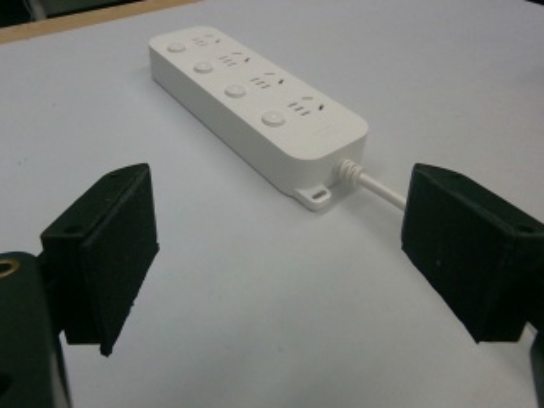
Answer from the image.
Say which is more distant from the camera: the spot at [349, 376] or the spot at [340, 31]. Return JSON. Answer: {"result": "spot at [340, 31]"}
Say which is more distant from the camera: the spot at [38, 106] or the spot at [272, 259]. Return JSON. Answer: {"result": "spot at [38, 106]"}
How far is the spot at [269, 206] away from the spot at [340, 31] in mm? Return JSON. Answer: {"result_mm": 298}
